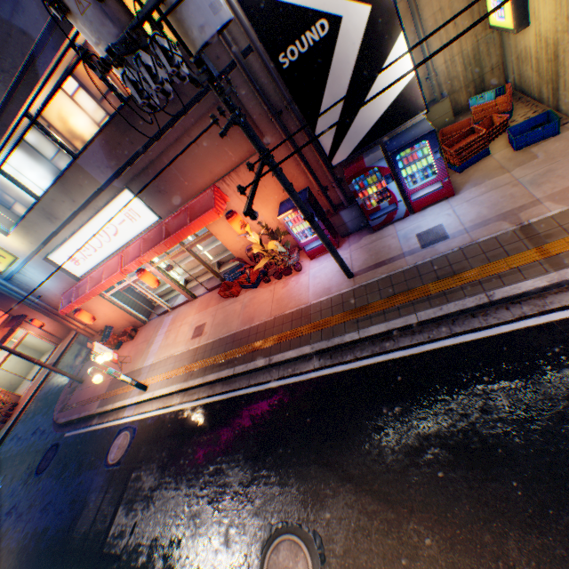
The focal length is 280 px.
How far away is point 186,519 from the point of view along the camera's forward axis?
22.3ft

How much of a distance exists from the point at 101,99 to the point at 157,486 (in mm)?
11516

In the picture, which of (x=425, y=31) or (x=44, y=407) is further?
(x=44, y=407)

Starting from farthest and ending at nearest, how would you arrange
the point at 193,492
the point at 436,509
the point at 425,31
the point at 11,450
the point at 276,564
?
the point at 11,450
the point at 425,31
the point at 193,492
the point at 276,564
the point at 436,509

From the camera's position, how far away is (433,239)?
24.5 feet

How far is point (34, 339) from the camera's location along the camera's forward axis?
23406 millimetres

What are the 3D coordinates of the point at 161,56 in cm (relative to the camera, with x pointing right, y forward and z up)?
(-150, 346, 277)

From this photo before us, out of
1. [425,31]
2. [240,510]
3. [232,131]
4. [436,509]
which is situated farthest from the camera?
[425,31]

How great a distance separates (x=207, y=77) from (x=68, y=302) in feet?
42.8

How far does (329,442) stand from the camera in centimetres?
597

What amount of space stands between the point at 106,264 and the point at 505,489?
1380 centimetres

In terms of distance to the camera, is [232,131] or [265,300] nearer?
[232,131]

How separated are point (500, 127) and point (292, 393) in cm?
958

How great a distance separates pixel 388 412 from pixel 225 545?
4359 millimetres

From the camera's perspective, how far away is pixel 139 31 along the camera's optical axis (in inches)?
127

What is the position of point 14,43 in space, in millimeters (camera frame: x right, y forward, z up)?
(-6646, 7008, 5946)

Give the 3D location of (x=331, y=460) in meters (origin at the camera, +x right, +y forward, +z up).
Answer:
(0.94, 5.73, -3.54)

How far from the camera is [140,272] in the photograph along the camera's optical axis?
11539 mm

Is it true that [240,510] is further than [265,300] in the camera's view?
No

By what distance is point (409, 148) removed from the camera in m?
7.18

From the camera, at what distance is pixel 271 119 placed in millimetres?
7613

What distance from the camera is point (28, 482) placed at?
12555mm

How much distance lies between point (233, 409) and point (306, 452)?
278 centimetres
